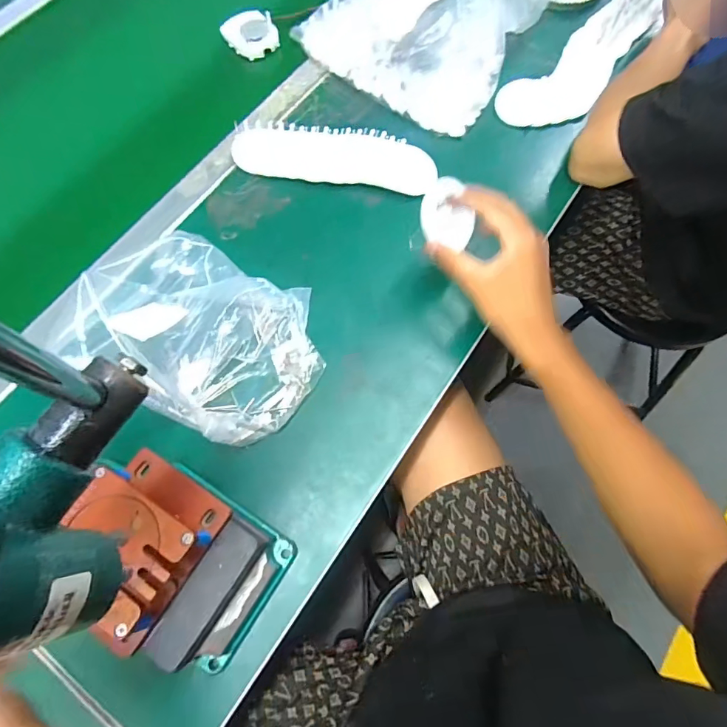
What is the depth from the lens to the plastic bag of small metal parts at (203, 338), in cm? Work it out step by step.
Edges: (82, 275), (311, 392)
Real span parallel to the image plane ≈ 24.1 cm
Span in pixels = sqrt((311 - 82)^2 + (392 - 275)^2) = 257 px
Focal length ≈ 450 px
Depth = focal length * real span / span in pixels = 450 * 24.1 / 257 = 42.2 cm
